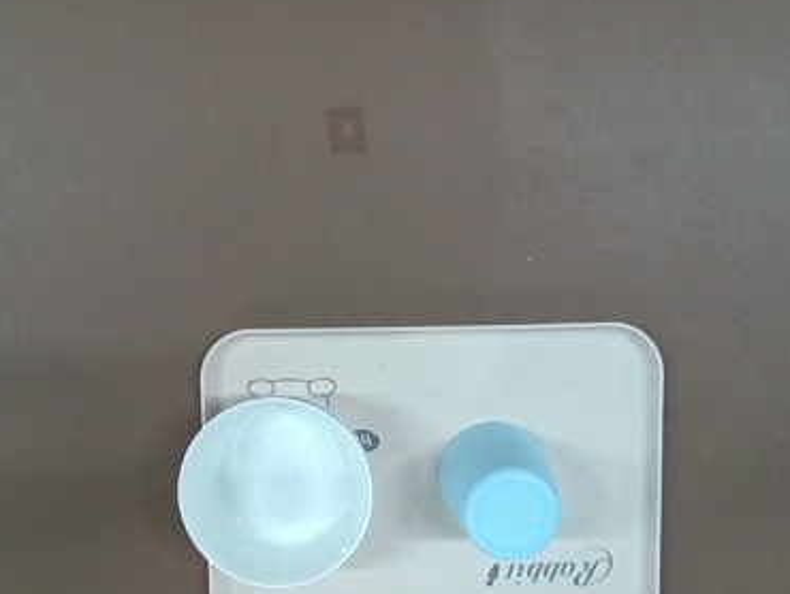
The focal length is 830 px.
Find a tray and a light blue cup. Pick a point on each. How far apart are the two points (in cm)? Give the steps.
Tray: at (581, 385), depth ≈ 55.4 cm
Light blue cup: at (496, 481), depth ≈ 47.6 cm
Offset in the image plane ≈ 8.5 cm
Depth offset = 55.4 - 47.6 = 7.8 cm
Distance = √(offset in the image plane² + depth offset²) = √(8.5² + 7.8²) = 11.5 cm
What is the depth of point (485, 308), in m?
0.551
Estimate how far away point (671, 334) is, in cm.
55.2
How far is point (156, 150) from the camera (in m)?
0.543
